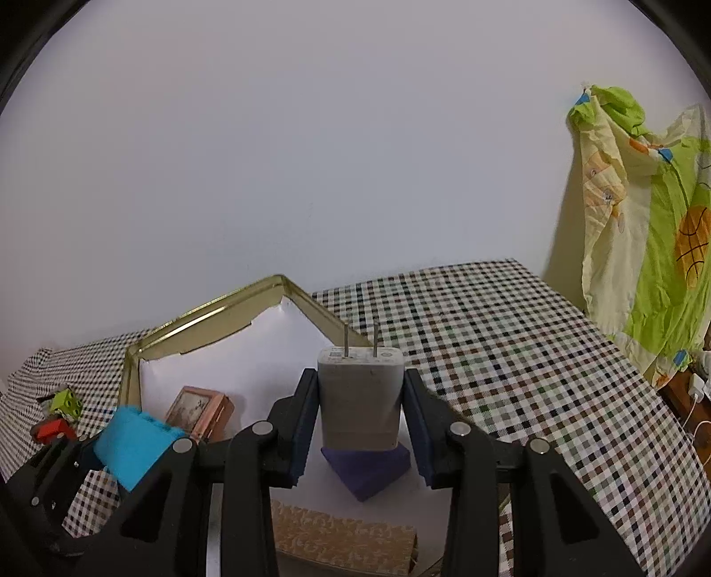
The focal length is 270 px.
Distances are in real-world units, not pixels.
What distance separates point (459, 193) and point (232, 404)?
32.9 centimetres

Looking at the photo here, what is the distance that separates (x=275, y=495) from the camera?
0.441ft

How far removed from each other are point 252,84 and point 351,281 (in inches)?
10.78

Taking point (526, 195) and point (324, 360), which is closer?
point (324, 360)

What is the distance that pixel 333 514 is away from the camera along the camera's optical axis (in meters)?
0.123

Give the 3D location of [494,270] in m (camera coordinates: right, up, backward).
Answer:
(0.184, 0.046, -0.338)

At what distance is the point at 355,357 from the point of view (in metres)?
0.116

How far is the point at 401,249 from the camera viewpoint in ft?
1.112

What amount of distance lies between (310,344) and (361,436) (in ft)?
0.458

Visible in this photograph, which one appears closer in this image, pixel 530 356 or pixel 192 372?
pixel 530 356

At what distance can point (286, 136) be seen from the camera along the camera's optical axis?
0.245m

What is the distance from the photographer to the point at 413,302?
0.979ft

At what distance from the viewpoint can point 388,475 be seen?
5.05 inches

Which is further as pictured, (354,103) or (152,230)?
(152,230)

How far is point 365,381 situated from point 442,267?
0.929 feet

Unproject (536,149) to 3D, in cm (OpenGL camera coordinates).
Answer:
(24.8, 21.8, -27.7)

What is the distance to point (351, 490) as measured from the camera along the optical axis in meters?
0.120

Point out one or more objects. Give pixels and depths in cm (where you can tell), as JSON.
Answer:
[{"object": "crumpled cloth", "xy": [658, 249]}, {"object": "plain pale wall", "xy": [338, 156], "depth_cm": 26.6}, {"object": "checked tablecloth", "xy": [511, 337], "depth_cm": 23.0}]
